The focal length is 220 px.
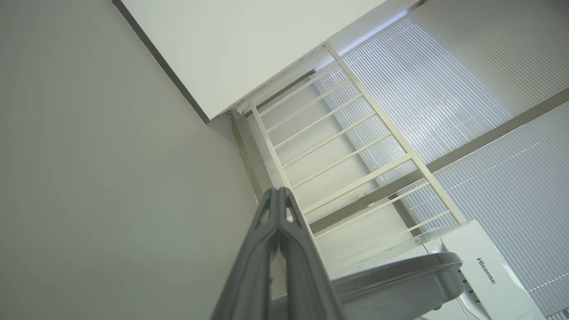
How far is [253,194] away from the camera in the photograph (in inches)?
56.43

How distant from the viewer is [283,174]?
58.10 inches
